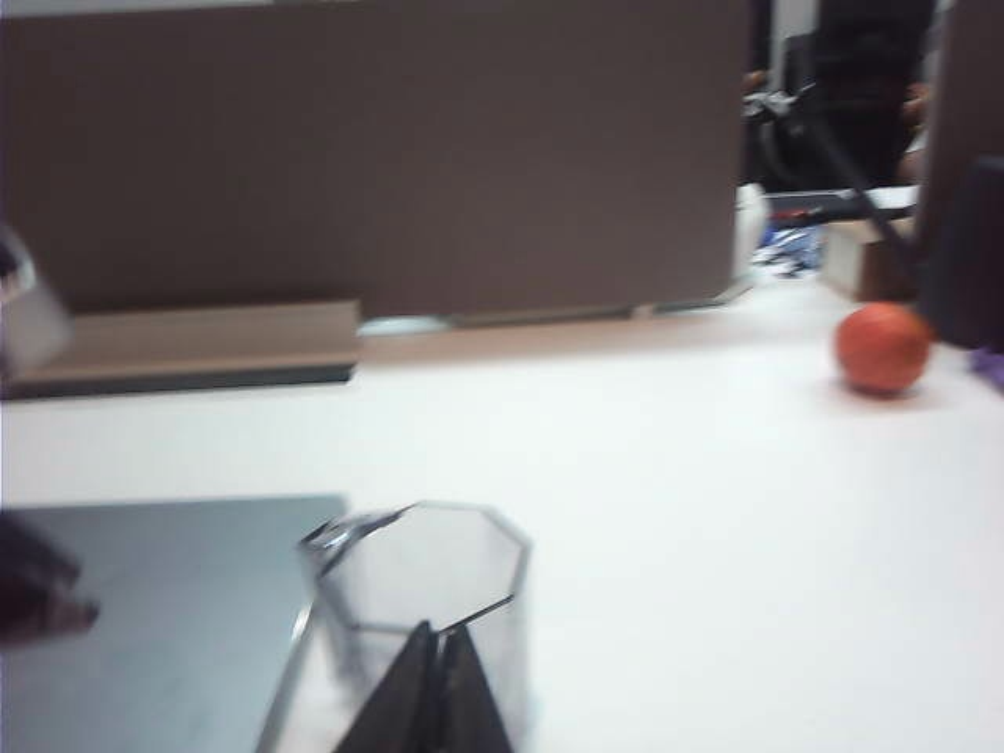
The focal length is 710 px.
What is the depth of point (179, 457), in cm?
56.9
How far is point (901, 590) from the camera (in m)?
0.396
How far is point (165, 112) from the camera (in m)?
0.691
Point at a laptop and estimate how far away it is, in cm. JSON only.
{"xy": [157, 614], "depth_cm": 37.2}
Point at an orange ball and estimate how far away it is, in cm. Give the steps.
Position in the image: (882, 347)
Edge pixels: (883, 301), (883, 397)
Span in pixels = 397 - 301 = 96 px
True span ≈ 8.4 cm
Distance from the camera = focal length · true span / span in pixels = 710 · 8.4 / 96 = 62.1 cm
